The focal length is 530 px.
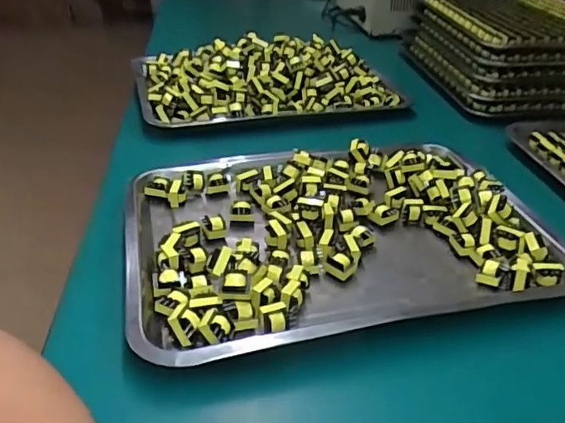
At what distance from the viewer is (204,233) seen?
0.499m

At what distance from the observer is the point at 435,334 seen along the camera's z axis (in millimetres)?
396

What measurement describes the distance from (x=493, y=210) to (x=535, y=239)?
45mm

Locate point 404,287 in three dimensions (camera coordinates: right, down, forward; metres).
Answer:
(0.105, 0.066, 0.456)

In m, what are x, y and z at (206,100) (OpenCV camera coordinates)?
(-0.101, -0.148, 0.714)

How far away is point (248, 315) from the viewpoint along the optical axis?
0.402m

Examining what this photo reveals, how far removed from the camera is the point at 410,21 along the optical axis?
3.557 feet

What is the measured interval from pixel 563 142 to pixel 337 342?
45.1cm

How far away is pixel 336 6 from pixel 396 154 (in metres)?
0.853

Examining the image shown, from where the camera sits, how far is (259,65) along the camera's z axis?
77.5 centimetres

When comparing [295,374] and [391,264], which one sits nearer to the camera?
[295,374]

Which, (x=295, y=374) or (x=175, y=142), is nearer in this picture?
(x=295, y=374)

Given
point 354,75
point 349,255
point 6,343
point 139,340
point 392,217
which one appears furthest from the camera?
point 354,75

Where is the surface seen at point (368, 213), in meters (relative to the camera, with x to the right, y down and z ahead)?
(0.086, 0.002, 0.531)

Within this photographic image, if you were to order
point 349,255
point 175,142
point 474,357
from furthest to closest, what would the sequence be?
point 175,142, point 349,255, point 474,357

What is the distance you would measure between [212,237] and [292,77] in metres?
0.361

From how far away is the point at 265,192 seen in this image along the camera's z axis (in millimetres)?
560

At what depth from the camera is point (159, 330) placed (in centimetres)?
40.5

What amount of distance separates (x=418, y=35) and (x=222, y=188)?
24.54 inches

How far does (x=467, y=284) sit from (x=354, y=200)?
144 mm

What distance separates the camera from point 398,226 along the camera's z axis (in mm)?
536

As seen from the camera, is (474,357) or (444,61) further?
(444,61)

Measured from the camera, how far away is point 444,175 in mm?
546
